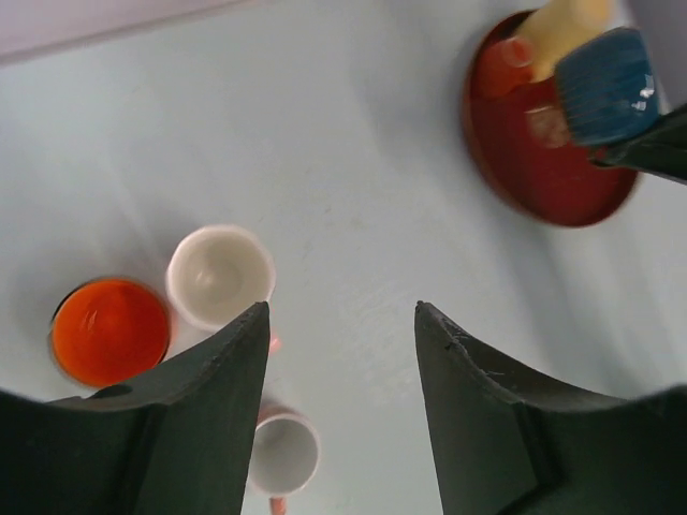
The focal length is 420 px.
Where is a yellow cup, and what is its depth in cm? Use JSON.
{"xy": [564, 24], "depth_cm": 48.4}
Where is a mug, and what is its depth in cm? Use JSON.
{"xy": [604, 79], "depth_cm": 31.3}
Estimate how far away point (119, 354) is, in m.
0.395
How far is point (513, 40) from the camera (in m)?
0.507
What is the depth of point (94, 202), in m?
0.408
